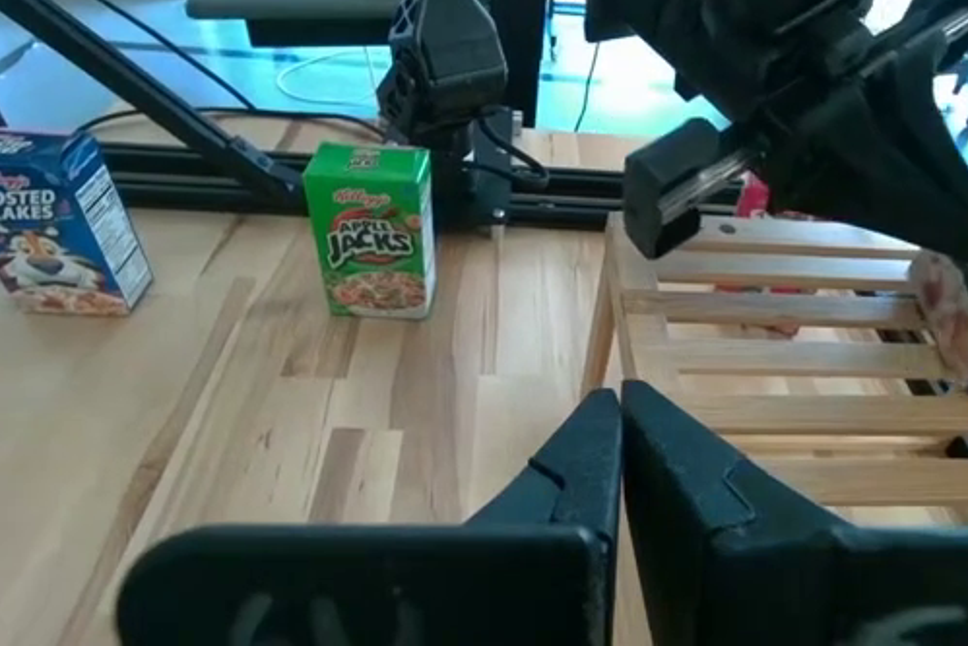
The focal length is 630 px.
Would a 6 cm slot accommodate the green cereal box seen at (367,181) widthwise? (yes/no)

No

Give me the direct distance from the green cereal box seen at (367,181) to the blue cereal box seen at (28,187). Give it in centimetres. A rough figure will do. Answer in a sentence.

A string stretched from the green cereal box seen at (367,181) to the blue cereal box seen at (28,187) would measure 20 cm.

